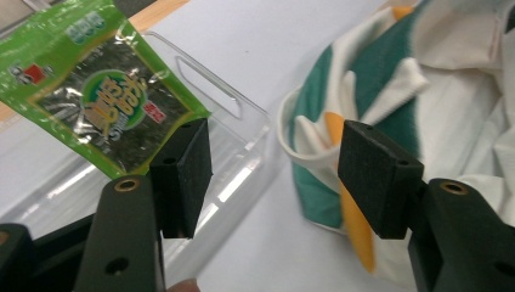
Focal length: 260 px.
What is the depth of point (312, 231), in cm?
24.3
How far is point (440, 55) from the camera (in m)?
0.314
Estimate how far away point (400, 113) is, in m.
0.152
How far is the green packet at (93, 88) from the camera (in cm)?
20.2
